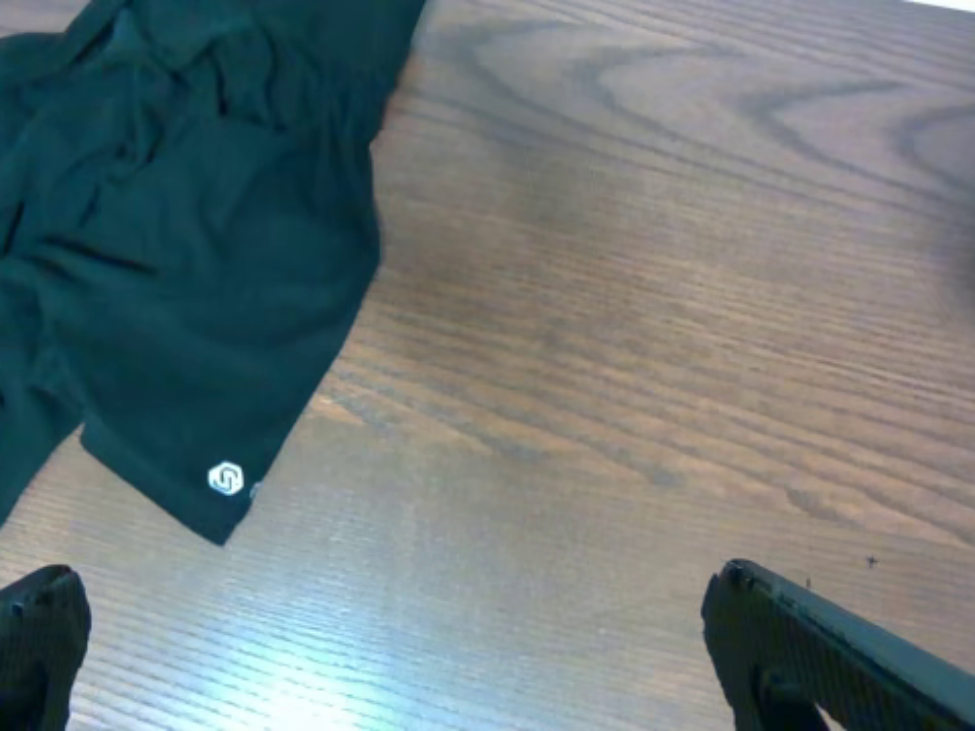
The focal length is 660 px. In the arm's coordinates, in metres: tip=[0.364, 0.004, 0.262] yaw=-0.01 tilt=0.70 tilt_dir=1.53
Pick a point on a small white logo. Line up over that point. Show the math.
Small white logo: at (224, 476)
Spot straight below the gripper: (384, 547)
Gap right in the picture ≈ -0.087 m
Gap up in the picture ≈ 0.036 m
Picture right, in the arm's axes = (cos(yaw), sin(yaw)) = (cos(-0.01), sin(-0.01)) = (1.000, -0.010)
Picture up, in the arm's axes = (-sin(yaw), cos(yaw)) = (0.010, 1.000)
Move = gap right * picture right + gap up * picture up = -0.087 * (1.000, -0.010) + 0.036 * (0.010, 1.000) = (-0.087, 0.037) m
New position = tip + move = (0.364, 0.004) + (-0.087, 0.037) = (0.277, 0.041) m
Length of the move = sqrt((-0.087)^2 + 0.037^2) = 0.095 m
Lined up to begin with (within 0.02 m)? 0.095 >= 0.02, so no
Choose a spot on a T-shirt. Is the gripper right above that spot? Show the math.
T-shirt: at (80, 210)
Spot straight below the gripper: (384, 547)
Gap right in the picture ≈ -0.185 m
Gap up in the picture ≈ 0.192 m
Picture right, in the arm's axes = (cos(yaw), sin(yaw)) = (cos(-0.01), sin(-0.01)) = (1.000, -0.010)
Picture up, in the arm's axes = (-sin(yaw), cos(yaw)) = (0.010, 1.000)
Move = gap right * picture right + gap up * picture up = -0.185 * (1.000, -0.010) + 0.192 * (0.010, 1.000) = (-0.183, 0.194) m
New position = tip + move = (0.364, 0.004) + (-0.183, 0.194) = (0.181, 0.198) m
Length of the move = sqrt((-0.183)^2 + 0.194^2) = 0.267 m
Lined up (within 0.02 m)? 0.267 >= 0.02, so no
